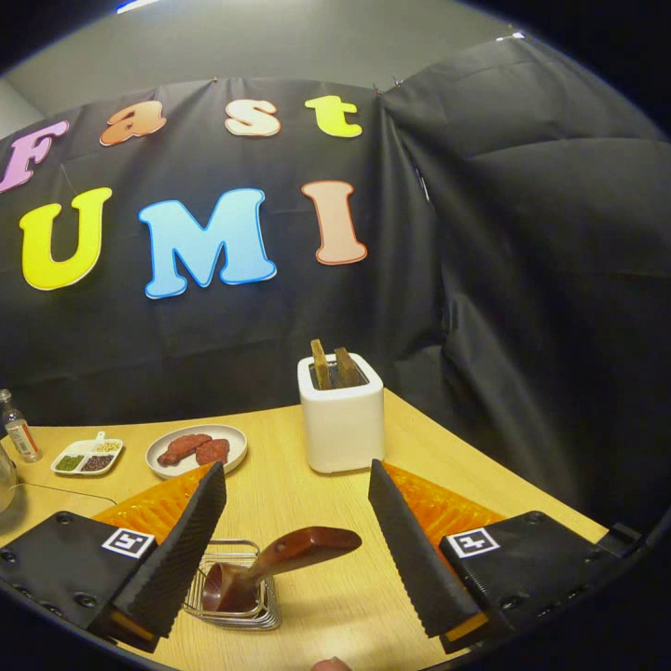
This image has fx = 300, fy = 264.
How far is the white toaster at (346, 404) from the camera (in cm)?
42.2
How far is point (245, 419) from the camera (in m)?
0.698
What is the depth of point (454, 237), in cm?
85.9
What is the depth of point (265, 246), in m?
0.840
